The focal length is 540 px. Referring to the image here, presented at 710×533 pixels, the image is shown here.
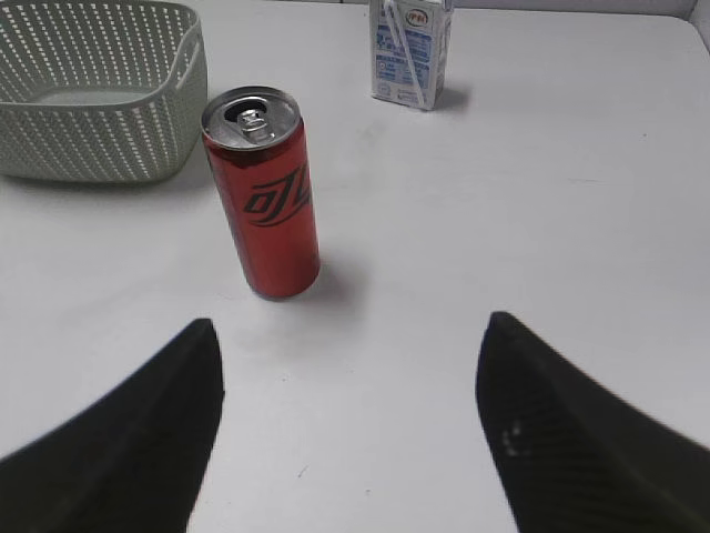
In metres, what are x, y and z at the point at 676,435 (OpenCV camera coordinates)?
(0.044, 0.026, 0.077)

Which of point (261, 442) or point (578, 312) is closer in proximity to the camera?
point (261, 442)

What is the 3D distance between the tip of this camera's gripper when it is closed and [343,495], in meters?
0.21

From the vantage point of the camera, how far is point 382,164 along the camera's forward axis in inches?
18.41

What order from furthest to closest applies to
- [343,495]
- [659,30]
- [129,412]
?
[659,30] → [343,495] → [129,412]

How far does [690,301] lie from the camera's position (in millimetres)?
368

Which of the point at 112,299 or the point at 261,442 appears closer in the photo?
the point at 261,442

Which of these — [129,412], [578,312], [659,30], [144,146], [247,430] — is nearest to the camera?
[129,412]

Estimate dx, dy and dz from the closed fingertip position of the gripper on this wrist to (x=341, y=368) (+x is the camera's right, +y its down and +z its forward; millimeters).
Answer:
(-9, 52, 227)

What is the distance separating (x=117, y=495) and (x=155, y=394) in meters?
0.02

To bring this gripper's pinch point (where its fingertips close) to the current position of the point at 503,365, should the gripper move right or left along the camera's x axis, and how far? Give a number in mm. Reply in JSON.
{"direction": "right", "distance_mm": 29}

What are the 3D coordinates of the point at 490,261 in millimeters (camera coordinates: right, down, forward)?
(97, 11, 397)

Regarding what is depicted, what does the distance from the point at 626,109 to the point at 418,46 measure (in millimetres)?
201

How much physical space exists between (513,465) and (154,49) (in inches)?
20.59

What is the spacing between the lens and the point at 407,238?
0.41 metres

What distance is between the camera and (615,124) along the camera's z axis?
0.49 meters

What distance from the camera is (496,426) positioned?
0.362 feet

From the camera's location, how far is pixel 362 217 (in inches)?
16.95

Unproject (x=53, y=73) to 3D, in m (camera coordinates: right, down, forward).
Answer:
(-0.297, -0.169, 0.537)

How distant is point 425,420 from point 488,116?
0.30m

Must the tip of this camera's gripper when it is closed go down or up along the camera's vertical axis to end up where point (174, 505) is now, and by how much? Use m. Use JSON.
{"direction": "down", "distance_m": 0.017}

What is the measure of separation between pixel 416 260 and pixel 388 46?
20.2cm

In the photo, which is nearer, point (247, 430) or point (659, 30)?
point (247, 430)

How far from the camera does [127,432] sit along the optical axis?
76mm

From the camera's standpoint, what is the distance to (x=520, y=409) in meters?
0.10

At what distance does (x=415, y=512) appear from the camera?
0.964ft

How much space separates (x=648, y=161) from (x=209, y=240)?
36.4 cm
